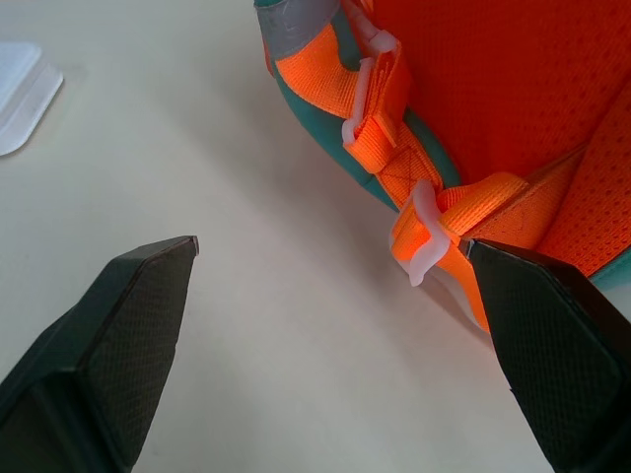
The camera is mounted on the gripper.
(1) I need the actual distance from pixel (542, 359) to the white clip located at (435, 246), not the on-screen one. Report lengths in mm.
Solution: 60 mm
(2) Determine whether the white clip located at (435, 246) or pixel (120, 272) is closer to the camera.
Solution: pixel (120, 272)
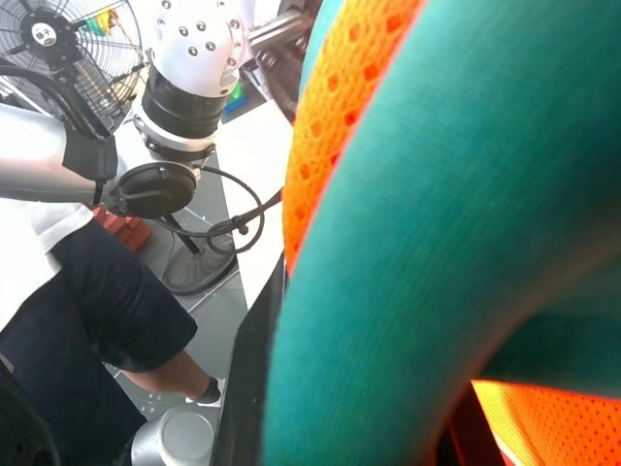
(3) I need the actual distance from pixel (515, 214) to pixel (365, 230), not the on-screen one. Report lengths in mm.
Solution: 19 mm
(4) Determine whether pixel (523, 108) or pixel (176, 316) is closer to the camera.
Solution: pixel (523, 108)
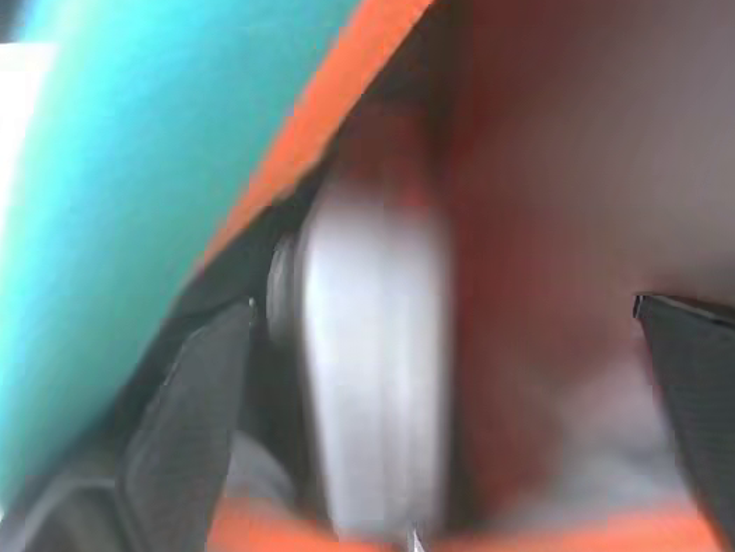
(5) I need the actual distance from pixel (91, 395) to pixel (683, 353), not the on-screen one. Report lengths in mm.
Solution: 83 mm
